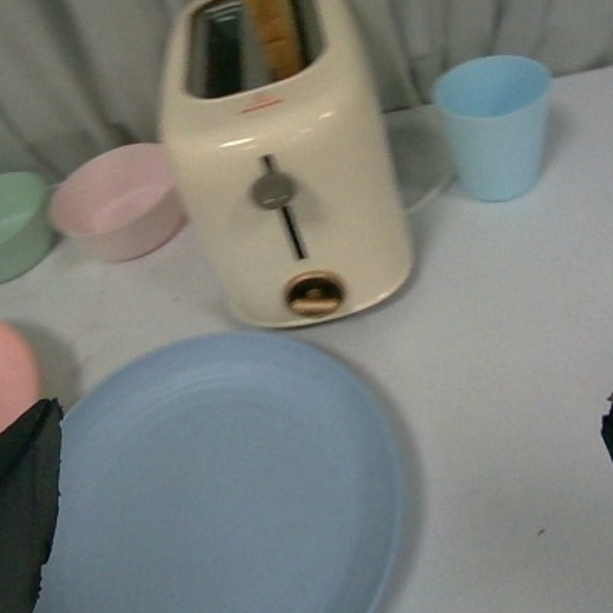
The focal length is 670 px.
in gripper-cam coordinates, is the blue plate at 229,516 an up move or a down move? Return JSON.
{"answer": "down"}
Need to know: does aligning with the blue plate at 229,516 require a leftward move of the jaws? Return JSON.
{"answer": true}
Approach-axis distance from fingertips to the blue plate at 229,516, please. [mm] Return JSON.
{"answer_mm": 171}
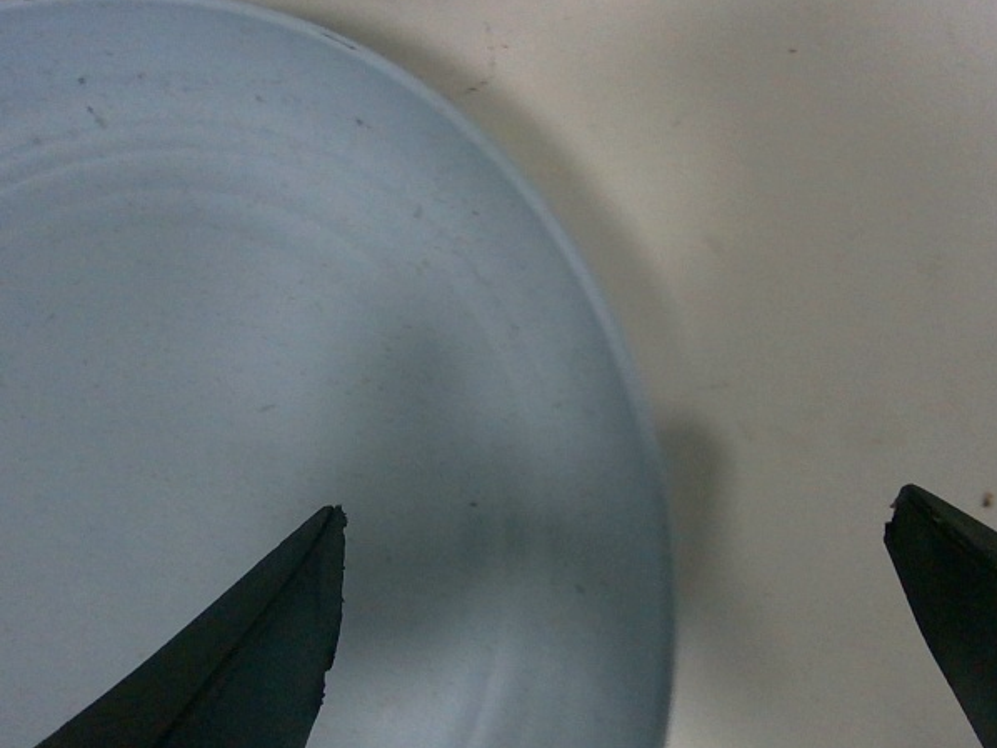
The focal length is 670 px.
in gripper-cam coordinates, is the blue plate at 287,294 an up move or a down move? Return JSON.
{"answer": "up"}
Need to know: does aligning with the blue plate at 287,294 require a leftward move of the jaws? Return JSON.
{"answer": true}
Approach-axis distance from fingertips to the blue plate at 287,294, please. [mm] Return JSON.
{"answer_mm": 55}
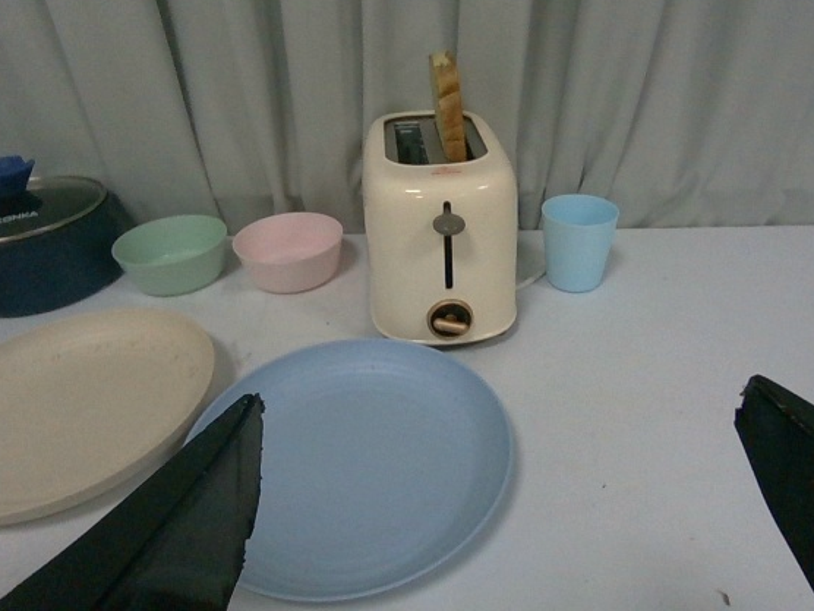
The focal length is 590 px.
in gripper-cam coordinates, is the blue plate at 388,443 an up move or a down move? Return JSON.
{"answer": "down"}
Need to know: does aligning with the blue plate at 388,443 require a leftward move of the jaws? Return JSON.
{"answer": true}
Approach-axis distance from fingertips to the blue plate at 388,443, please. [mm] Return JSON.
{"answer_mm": 231}
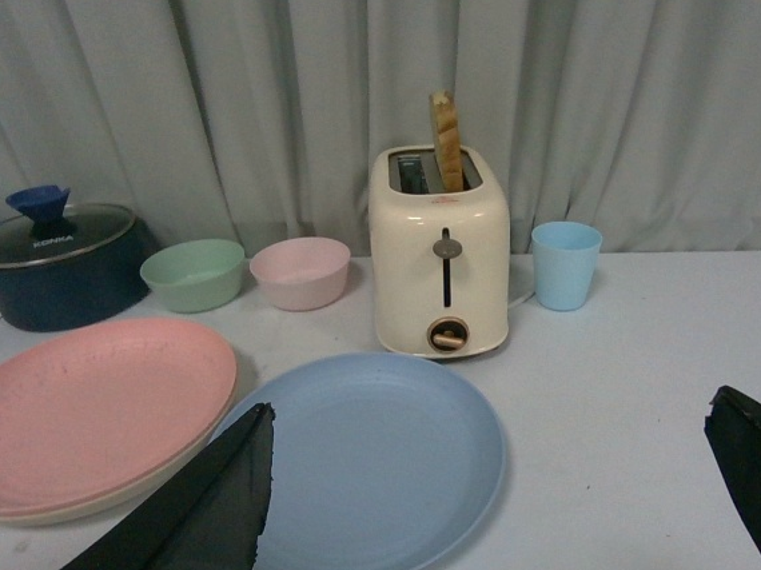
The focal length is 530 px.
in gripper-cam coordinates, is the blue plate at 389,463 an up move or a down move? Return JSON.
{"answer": "down"}
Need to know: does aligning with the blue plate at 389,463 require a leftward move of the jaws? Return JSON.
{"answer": true}
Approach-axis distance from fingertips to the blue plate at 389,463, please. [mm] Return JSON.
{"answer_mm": 214}
